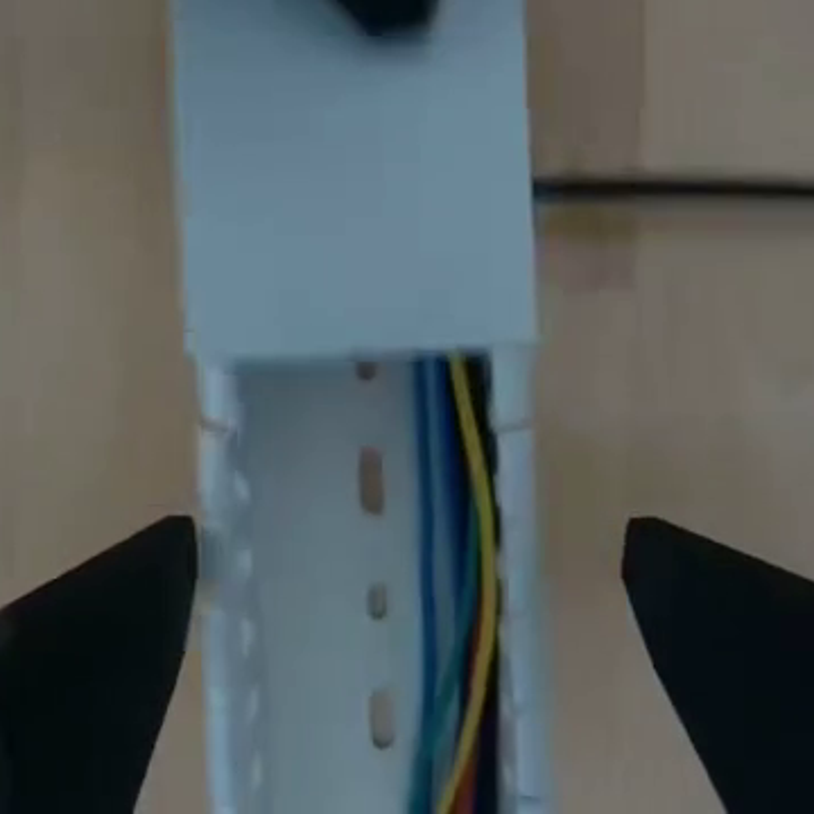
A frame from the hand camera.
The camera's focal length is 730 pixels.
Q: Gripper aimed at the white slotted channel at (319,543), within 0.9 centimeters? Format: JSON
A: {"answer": false}
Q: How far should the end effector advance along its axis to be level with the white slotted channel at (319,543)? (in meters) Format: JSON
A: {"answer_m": 0.027}
